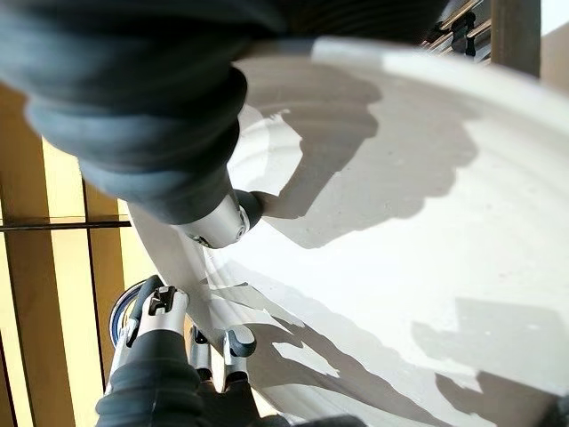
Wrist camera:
Operator: Say how much deeper pixel (x=473, y=377) sits than pixel (x=460, y=148).
Robot: 3.9 cm.
Operator: Check which of pixel (x=254, y=283) and pixel (x=148, y=374) is farther from the camera.
Robot: Pixel (x=254, y=283).
Operator: Please estimate how far pixel (x=460, y=148) lies from pixel (x=254, y=283).
Robot: 12.4 cm.
Operator: Tell me the distance between the camera and pixel (x=204, y=35).
Robot: 4.8 cm.
